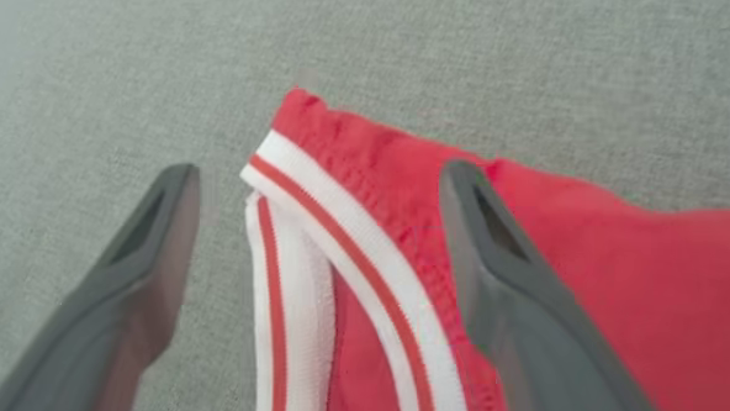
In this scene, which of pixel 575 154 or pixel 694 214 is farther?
pixel 575 154

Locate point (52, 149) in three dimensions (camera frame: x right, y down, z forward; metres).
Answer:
(-0.169, -0.030, 0.319)

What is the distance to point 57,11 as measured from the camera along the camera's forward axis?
0.396 m

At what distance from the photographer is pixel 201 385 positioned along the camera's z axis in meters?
0.219

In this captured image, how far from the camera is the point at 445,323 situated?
0.149 metres

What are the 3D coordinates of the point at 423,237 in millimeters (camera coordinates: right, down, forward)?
(15, 8, 157)

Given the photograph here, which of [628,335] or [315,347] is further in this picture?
[315,347]

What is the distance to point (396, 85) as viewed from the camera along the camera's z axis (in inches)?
9.14

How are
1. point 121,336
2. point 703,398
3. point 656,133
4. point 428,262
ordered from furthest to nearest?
1. point 656,133
2. point 428,262
3. point 703,398
4. point 121,336

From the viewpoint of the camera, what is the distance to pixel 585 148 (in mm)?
190

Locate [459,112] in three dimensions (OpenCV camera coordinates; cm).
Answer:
(3.3, -3.3, 21.5)

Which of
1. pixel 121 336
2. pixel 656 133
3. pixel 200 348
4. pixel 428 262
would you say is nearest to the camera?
pixel 121 336

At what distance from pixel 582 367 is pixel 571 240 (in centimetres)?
7.6

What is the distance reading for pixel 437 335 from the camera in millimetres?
149

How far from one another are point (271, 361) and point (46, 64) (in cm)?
29.8

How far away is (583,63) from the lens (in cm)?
20.4

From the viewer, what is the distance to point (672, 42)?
0.635ft

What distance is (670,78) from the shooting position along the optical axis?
7.42 inches

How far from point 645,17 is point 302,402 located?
0.164m

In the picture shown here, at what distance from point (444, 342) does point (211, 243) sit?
0.123 metres

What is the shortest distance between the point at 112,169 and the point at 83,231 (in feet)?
0.106

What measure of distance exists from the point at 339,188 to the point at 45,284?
0.188m
